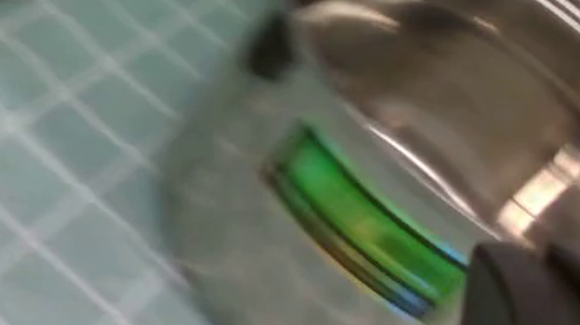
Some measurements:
Question: What is the true length of the green label, not its size in pixels? Answer in millimeters.
Answer: around 76 millimeters

Question: So how far away from us is the green label in this picture? Answer in millimeters.
Answer: around 348 millimeters

